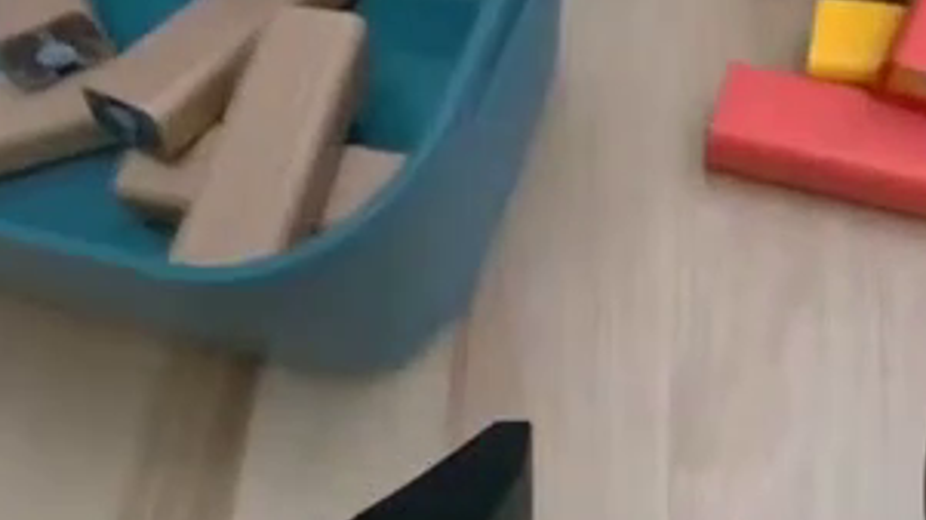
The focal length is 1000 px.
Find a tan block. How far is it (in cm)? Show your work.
Position in the image: (266, 186)
Edges: (225, 122), (334, 165)
Size in pixels = √((334 - 225)² + (165 - 122)²) = 117 px
True size ≈ 2.6 cm
Depth = focal length × true size / size in pixels = 1000 × 2.6 / 117 = 22.2 cm
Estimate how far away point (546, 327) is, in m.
0.228
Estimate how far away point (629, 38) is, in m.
0.261
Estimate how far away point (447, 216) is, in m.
0.186
